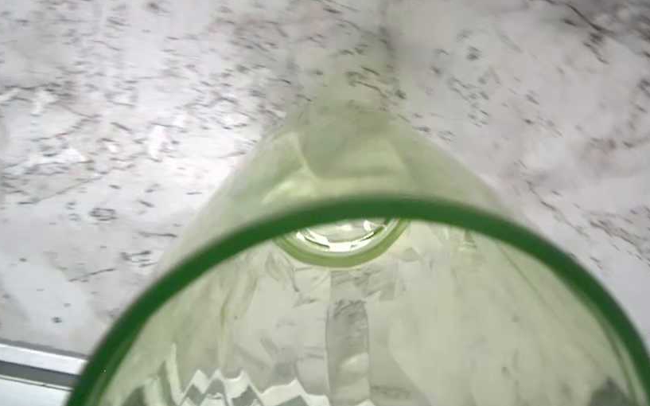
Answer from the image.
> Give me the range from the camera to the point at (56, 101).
23 cm
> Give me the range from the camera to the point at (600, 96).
22 cm
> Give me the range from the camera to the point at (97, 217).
25 cm
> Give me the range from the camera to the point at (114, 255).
26 cm
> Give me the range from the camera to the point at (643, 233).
24 cm
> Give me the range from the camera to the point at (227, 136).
23 cm
